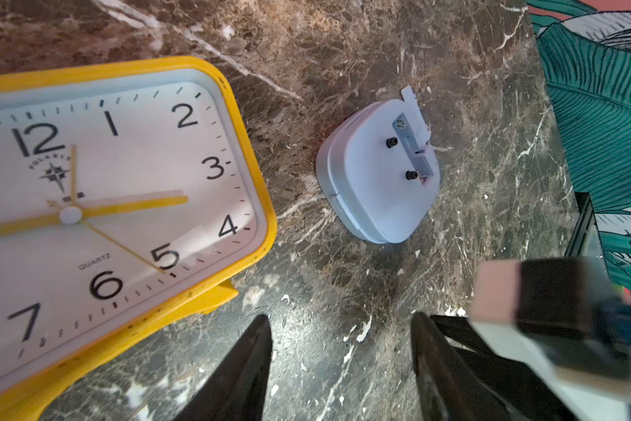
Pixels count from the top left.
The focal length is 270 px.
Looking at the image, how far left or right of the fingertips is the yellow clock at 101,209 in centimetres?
left: 9.8 centimetres
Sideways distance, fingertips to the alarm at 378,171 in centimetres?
right: 2.8 centimetres
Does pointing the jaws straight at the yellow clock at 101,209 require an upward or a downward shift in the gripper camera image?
up
